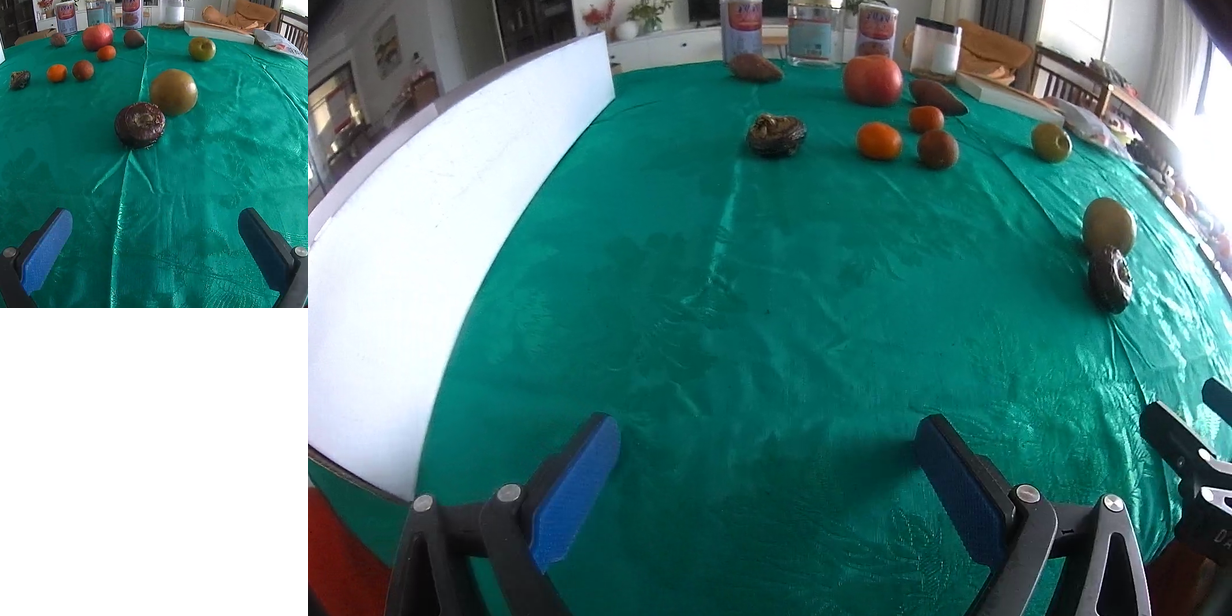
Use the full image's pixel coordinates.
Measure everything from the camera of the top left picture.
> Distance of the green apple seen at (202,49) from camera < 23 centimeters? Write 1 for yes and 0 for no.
0
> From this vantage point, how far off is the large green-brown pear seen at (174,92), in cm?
18.0 centimeters
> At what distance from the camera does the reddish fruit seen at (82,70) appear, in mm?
248 millimeters
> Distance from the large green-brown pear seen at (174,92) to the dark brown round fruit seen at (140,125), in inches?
2.0 inches
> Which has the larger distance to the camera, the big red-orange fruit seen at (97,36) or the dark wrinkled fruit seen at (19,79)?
the big red-orange fruit
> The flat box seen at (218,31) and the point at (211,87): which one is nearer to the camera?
the point at (211,87)
